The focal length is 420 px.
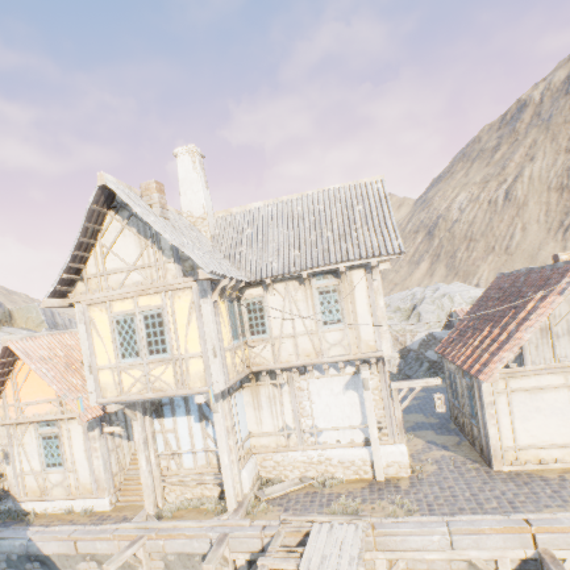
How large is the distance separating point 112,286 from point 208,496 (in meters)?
7.44

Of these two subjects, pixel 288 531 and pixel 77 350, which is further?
pixel 77 350

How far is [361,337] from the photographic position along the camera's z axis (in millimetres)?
13515

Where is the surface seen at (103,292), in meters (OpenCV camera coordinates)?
(-5.16, 0.25, 11.52)

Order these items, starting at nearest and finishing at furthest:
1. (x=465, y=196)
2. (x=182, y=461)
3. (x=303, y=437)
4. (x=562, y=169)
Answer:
(x=182, y=461), (x=303, y=437), (x=562, y=169), (x=465, y=196)

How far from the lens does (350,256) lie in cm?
1335

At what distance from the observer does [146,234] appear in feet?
37.5

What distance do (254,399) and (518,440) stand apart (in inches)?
327

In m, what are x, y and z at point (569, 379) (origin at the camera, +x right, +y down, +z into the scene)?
(8.31, 2.86, 12.99)

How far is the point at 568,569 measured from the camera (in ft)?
31.1

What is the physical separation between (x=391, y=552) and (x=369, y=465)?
3715 mm

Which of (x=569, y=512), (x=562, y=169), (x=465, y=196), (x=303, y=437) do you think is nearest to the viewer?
(x=569, y=512)

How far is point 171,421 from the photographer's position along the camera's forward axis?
13.4m

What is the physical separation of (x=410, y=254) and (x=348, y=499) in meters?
71.6

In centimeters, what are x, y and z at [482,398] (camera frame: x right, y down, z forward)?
(609, 358, 1344)

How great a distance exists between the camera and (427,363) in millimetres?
29335

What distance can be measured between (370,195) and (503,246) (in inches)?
2073

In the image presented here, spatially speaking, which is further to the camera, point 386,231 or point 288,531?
point 386,231

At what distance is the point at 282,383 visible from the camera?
1444 cm

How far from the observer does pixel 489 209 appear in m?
69.7

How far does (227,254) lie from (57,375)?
7060 millimetres

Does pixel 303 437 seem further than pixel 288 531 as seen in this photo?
Yes

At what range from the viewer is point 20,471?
14.0 m
